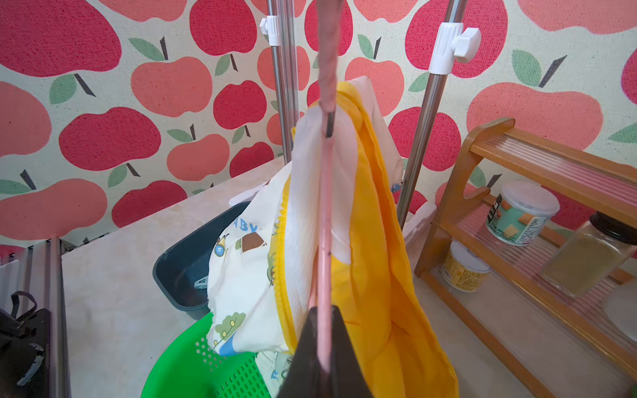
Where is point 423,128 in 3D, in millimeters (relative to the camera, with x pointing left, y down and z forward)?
(-152, -96, 320)

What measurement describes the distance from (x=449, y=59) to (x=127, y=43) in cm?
63.6

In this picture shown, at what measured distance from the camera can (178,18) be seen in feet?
1.701

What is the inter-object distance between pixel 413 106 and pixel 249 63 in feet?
1.602

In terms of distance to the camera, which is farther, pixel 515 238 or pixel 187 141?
pixel 187 141

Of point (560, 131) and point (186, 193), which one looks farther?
point (186, 193)

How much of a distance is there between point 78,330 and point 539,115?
0.890 m

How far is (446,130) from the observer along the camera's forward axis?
504 mm

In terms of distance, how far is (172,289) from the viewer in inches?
17.66

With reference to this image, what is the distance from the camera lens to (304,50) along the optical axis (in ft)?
2.307

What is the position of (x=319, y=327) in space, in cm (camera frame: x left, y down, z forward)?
(0.0, 4.0, 7.6)

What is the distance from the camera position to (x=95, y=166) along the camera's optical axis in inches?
21.70

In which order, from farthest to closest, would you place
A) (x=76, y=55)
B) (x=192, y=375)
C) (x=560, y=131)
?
(x=76, y=55), (x=560, y=131), (x=192, y=375)

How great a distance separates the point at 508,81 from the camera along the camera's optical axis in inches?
15.58

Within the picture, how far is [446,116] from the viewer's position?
49.2cm

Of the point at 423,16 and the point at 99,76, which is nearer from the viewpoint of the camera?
the point at 423,16

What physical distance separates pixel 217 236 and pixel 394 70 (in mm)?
564

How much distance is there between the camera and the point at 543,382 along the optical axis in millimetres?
345

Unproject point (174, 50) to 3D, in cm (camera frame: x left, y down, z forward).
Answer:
(35.1, -33.9, 54.2)

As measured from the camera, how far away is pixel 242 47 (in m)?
0.635

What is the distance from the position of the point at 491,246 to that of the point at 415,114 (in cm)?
32.7

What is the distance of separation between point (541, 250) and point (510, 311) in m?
0.147

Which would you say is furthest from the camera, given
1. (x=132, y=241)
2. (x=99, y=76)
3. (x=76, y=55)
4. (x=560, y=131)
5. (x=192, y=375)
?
(x=132, y=241)
